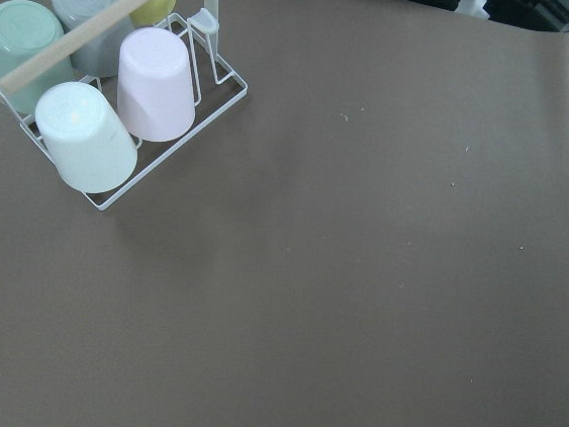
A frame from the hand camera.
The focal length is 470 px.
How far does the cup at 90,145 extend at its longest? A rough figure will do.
10cm
